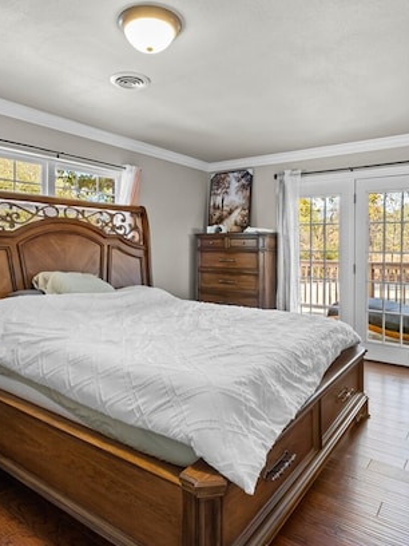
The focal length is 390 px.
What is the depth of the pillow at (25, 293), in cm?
291.2
